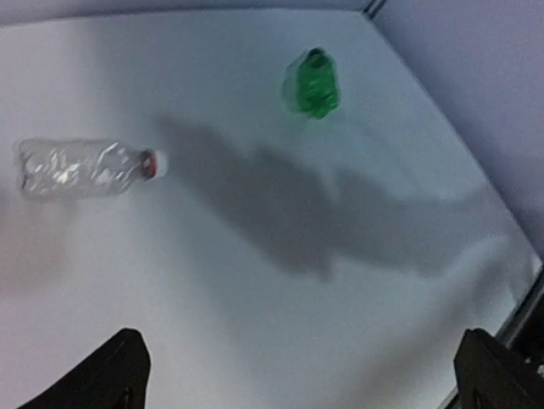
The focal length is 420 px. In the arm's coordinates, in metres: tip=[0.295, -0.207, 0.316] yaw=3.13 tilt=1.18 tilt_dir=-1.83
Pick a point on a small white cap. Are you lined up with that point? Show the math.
Small white cap: at (161, 160)
Going straight down, the gripper lands at: (120, 391)
Gap right in the picture ≈ -0.006 m, ignoring height (the point only appears right of the landing spot because of the viewpoint)
Gap up in the picture ≈ 0.242 m
Picture right, in the arm's axes = (cos(yaw), sin(yaw)) = (cos(3.13), sin(3.13)) = (-1.000, 0.012)
Picture up, in the arm's axes = (-sin(yaw), cos(yaw)) = (-0.012, -1.000)
Move = gap right × picture right + gap up × picture up = -0.006 × (-1.000, 0.012) + 0.242 × (-0.012, -1.000) = (0.003, -0.242) m
Goal = tip + move = (0.295, -0.207) + (0.003, -0.242) = (0.298, -0.449) m
Distance to move = √(0.003² + (-0.242)²) = 0.242 m
Lined up (within 0.02 m)? 0.242 ≥ 0.02, so no
